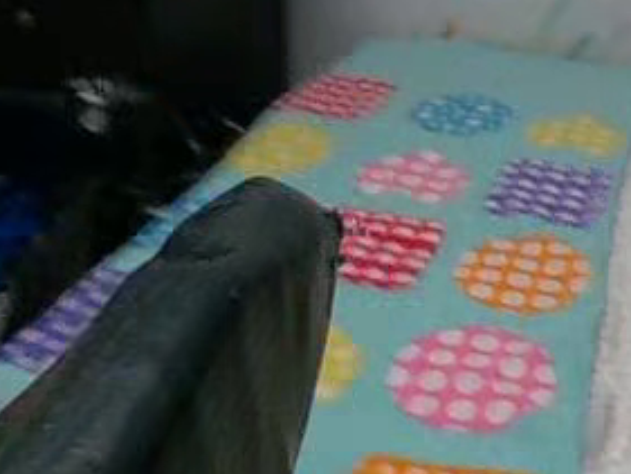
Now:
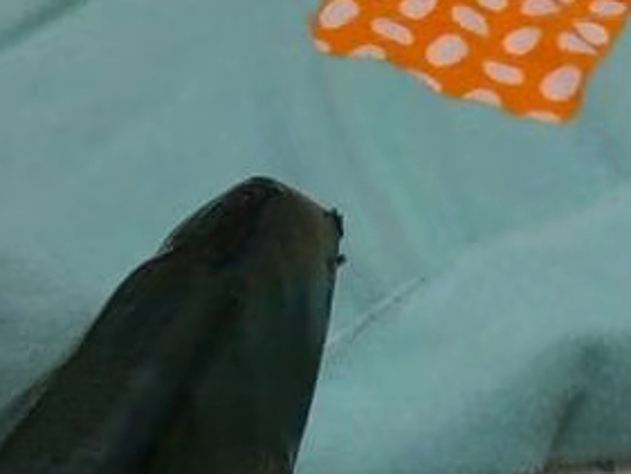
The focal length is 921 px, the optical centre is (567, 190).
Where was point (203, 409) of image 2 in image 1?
on the gripper
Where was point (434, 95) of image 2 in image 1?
out of view
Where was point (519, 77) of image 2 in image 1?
out of view
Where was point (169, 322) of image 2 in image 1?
on the gripper
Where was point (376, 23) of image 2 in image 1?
out of view
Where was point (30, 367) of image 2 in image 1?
out of view
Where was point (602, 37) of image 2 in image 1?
out of view
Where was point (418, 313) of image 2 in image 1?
out of view
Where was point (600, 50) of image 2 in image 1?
out of view
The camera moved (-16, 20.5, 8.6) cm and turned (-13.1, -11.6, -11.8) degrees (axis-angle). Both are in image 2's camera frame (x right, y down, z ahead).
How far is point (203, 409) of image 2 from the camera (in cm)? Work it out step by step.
In image 1: it moves with the camera, so can't triangulate
Depth by eye ≈ 6.5 cm
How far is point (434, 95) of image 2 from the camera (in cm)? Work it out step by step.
In image 1: out of view, so can't triangulate
Depth by eye ≈ 37.4 cm
